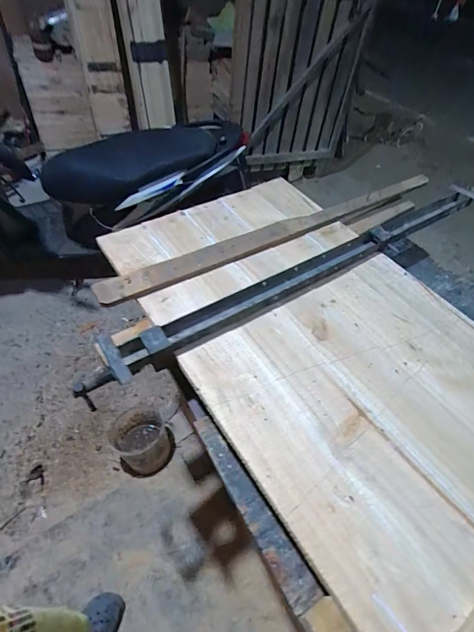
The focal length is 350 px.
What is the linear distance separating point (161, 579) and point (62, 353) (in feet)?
3.450

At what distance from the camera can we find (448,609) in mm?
468

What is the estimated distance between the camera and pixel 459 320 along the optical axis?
2.616 ft

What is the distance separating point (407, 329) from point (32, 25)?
272.0 centimetres

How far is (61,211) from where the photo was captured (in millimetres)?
1812

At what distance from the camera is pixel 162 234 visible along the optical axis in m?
0.951

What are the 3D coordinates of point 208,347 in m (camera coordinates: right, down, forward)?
(-0.058, 0.064, 0.708)

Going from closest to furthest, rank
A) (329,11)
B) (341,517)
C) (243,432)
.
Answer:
1. (341,517)
2. (243,432)
3. (329,11)

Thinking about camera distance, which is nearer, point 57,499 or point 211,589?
point 211,589

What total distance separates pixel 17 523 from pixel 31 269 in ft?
4.111

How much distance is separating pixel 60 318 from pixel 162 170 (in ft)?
3.045

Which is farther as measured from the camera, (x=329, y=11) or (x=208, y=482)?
(x=329, y=11)

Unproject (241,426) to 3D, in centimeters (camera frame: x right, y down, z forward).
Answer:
(0.8, 19.2, 61.1)

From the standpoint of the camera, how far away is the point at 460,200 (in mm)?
1075

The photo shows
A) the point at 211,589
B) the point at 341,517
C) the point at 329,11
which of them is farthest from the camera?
the point at 329,11

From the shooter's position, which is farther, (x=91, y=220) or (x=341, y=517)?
(x=91, y=220)

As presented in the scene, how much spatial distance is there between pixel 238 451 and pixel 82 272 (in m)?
1.610

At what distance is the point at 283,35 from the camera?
215.6cm

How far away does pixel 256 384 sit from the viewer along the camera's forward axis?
0.669 metres

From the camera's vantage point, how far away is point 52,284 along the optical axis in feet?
6.334

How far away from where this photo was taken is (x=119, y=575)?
115.1 cm

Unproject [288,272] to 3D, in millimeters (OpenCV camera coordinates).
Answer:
(123, -104, 842)

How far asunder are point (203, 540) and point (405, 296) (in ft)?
3.373
